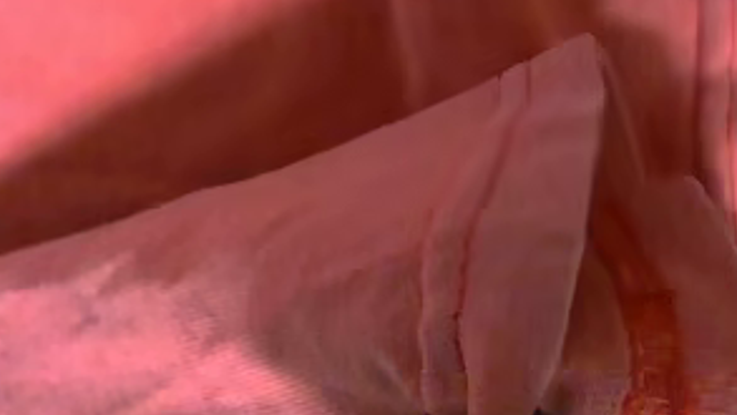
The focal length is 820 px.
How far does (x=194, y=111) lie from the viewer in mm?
173

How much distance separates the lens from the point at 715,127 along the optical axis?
14.0 cm

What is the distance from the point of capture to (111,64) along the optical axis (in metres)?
0.17

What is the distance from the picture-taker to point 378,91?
0.16 m

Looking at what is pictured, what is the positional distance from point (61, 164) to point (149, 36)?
1.42 inches

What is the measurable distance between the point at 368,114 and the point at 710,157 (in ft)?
0.21

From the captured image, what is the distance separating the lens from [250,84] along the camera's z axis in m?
0.17

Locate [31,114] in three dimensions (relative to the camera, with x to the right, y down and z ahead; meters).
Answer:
(-0.070, -0.020, 0.182)

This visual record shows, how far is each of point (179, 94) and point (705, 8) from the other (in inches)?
4.10

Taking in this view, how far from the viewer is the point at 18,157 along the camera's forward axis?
18.7 cm

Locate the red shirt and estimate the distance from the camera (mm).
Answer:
[56,26], 175 mm

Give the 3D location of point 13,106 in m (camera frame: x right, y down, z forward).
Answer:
(-0.074, -0.022, 0.183)

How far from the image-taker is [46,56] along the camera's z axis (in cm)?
17.7

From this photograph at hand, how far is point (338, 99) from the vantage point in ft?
0.54
